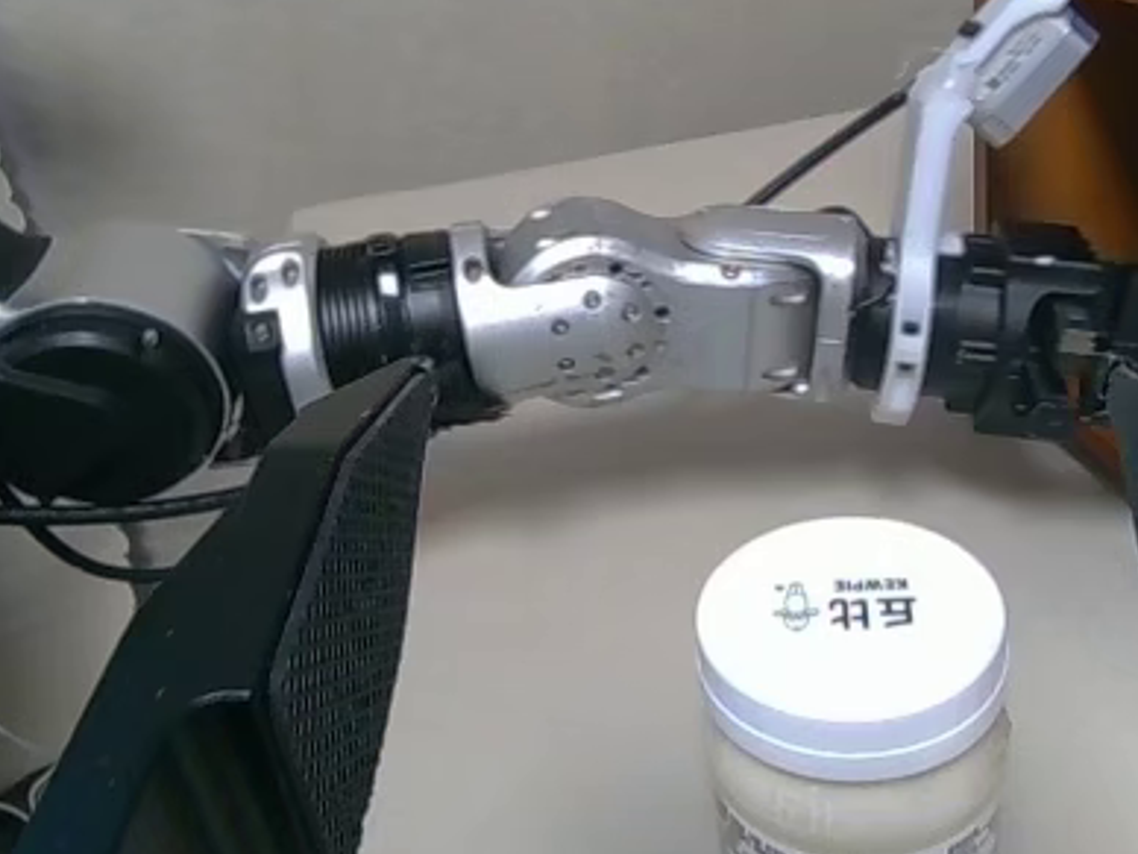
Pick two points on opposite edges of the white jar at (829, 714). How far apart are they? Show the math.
Real span ≈ 5.3 cm
Edge pixels: (711, 714), (1004, 714)
Span in the image = 1004 - 711 = 293 px
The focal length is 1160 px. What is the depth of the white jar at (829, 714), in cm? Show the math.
Distance from the camera = focal length × real span / span in the image = 1160 × 5.3 / 293 = 21.0 cm
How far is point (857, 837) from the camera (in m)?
0.206
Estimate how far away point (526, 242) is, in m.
0.336
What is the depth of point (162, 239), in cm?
33.0
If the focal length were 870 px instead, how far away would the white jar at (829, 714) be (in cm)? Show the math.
Distance from the camera = focal length × real span / span in the image = 870 × 5.3 / 293 = 15.7 cm
